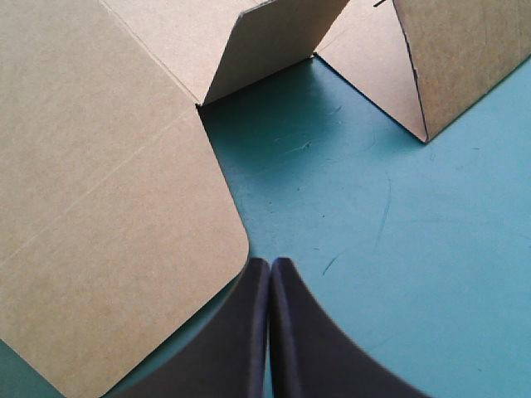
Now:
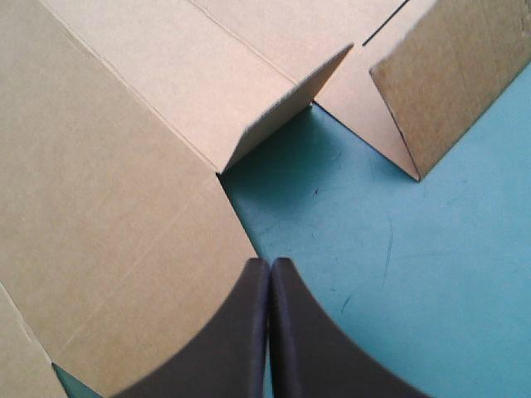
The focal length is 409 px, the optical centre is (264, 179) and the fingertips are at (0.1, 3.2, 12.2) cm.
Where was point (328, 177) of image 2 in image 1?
[322, 130]
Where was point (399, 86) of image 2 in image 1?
[419, 14]
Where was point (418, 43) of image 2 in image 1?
out of view
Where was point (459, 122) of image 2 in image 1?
[475, 83]
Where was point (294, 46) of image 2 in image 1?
out of view
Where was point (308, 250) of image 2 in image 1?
[291, 204]
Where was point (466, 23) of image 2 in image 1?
out of view
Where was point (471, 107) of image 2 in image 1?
[489, 69]
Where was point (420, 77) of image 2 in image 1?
[442, 11]
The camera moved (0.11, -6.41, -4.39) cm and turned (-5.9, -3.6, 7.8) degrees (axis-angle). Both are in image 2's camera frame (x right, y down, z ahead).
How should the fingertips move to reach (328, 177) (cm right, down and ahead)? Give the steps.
In image 1: (322, 130)
Lens distortion: small
With the camera's turn undone = (322, 130) rotated by (5.9, 3.6, -7.8) degrees = (339, 76)
Shift in y = 76 - 177 = -101 px
Pixels from centre = 76 - 179 = -103 px
Depth = (focal length * move down - pixels from centre * move ahead) / shift = (409 * (-6.41) - (-103) * (-4.39)) / (-101) = (-2621.69 - 452.17) / (-101) = -3073.86 / (-101) = 30.4 cm
Right of the camera = (x - centre x) * depth / focal length = (328 - 264) * 30.4 / 409 = 4.8 cm
Down from the camera = (y - centre y) * depth / focal length = (177 - 179) * 30.4 / 409 = -0.1 cm
Offset = (right, down, depth) - fingertips = (4.8, -0.1, 30.4) - (0.1, 3.2, 12.2) = (4.7, -3.3, 18.2) cm
If I closed now, would that point be between the fingertips? no
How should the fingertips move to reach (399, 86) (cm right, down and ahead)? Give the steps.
In image 1: (419, 14)
Lens distortion: small
With the camera's turn undone = (419, 14) rotated by (5.9, 3.6, -7.8) degrees = (429, -66)
Shift in y = -66 - 86 = -152 px
Pixels from centre = -66 - 179 = -245 px
Depth = (focal length * move down - pixels from centre * move ahead) / shift = (409 * (-6.41) - (-245) * (-4.39)) / (-152) = (-2621.69 - 1075.55) / (-152) = -3697.24 / (-152) = 24.3 cm
Right of the camera = (x - centre x) * depth / focal length = (399 - 264) * 24.3 / 409 = 8.0 cm
Down from the camera = (y - centre y) * depth / focal length = (86 - 179) * 24.3 / 409 = -5.5 cm
Offset = (right, down, depth) - fingertips = (8.0, -5.5, 24.3) - (0.1, 3.2, 12.2) = (7.9, -8.7, 12.1) cm
If I closed now, would that point be between the fingertips? no
